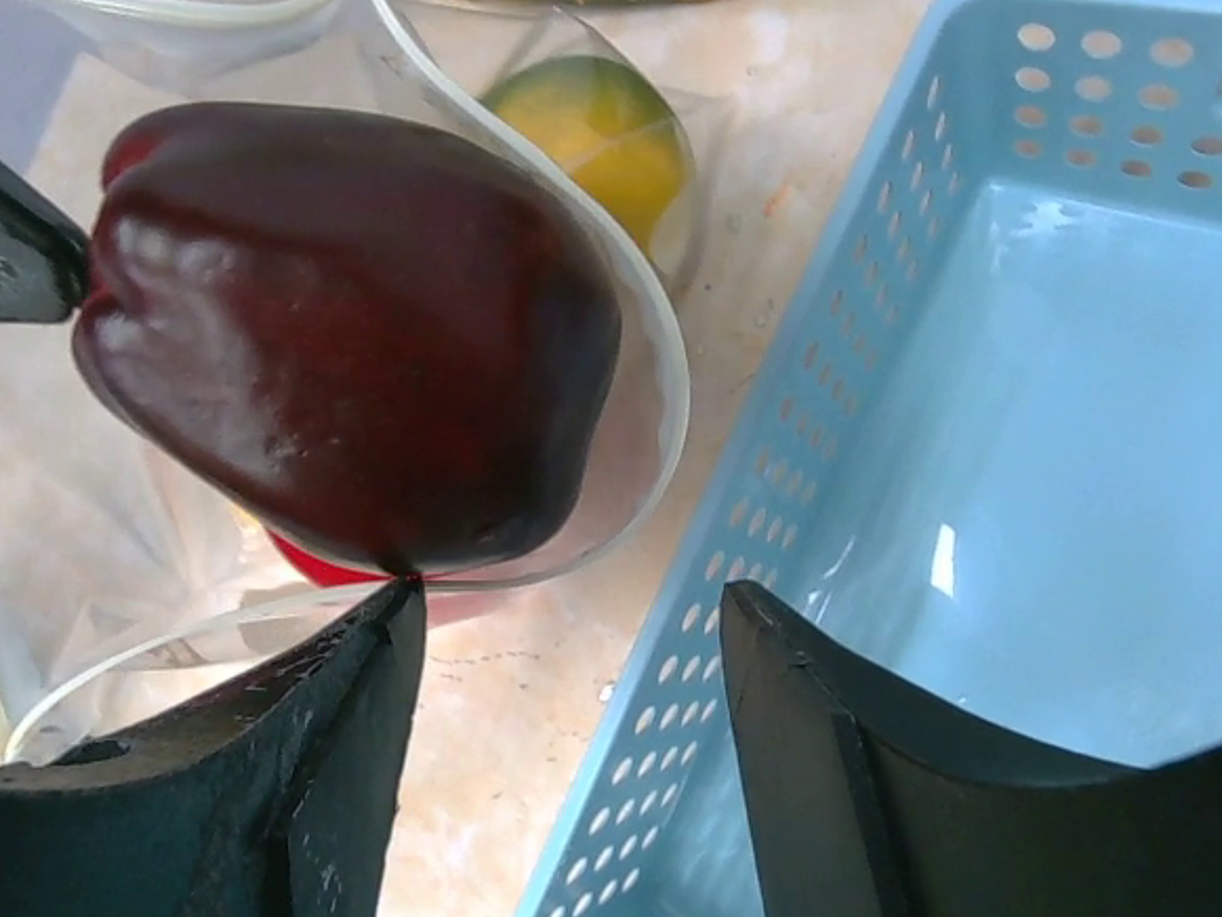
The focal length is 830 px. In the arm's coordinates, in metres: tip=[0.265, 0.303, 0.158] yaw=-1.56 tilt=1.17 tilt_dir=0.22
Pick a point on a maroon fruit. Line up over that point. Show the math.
Maroon fruit: at (345, 310)
Spot straight below the gripper: (699, 630)
Gap right in the picture ≈ -0.010 m
Gap up in the picture ≈ 0.036 m
Picture right, in the arm's axes = (cos(yaw), sin(yaw)) = (cos(-1.56), sin(-1.56)) = (0.011, -1.000)
Picture up, in the arm's axes = (-sin(yaw), cos(yaw)) = (1.000, 0.011)
Move = gap right · picture right + gap up · picture up = -0.010 · (0.011, -1.000) + 0.036 · (1.000, 0.011) = (0.036, 0.010) m
Goal = tip + move = (0.265, 0.303) + (0.036, 0.010) = (0.301, 0.313) m
Length of the move = √(0.036² + 0.010²) = 0.037 m
Lined up to begin with (within 0.02 m)? 0.037 ≥ 0.02, so no
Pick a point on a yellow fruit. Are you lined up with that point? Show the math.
Yellow fruit: at (587, 110)
Spot straight below the gripper: (699, 630)
Gap right in the picture ≈ -0.017 m
Gap up in the picture ≈ 0.140 m
Picture right, in the arm's axes = (cos(yaw), sin(yaw)) = (cos(-1.56), sin(-1.56)) = (0.011, -1.000)
Picture up, in the arm's axes = (-sin(yaw), cos(yaw)) = (1.000, 0.011)
Move = gap right · picture right + gap up · picture up = -0.017 · (0.011, -1.000) + 0.140 · (1.000, 0.011) = (0.140, 0.019) m
Goal = tip + move = (0.265, 0.303) + (0.140, 0.019) = (0.405, 0.322) m
Length of the move = √(0.140² + 0.019²) = 0.141 m
Lined up (within 0.02 m)? 0.141 ≥ 0.02, so no
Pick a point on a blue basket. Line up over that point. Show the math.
Blue basket: at (995, 467)
Spot straight below the gripper: (699, 630)
Gap right in the picture ≈ 0.075 m
Gap up in the picture ≈ 0.051 m
Picture right, in the arm's axes = (cos(yaw), sin(yaw)) = (cos(-1.56), sin(-1.56)) = (0.011, -1.000)
Picture up, in the arm's axes = (-sin(yaw), cos(yaw)) = (1.000, 0.011)
Move = gap right · picture right + gap up · picture up = 0.075 · (0.011, -1.000) + 0.051 · (1.000, 0.011) = (0.052, -0.074) m
Goal = tip + move = (0.265, 0.303) + (0.052, -0.074) = (0.317, 0.229) m
Length of the move = √(0.052² + (-0.074)²) = 0.090 m
Lined up to begin with (within 0.02 m)? 0.090 ≥ 0.02, so no
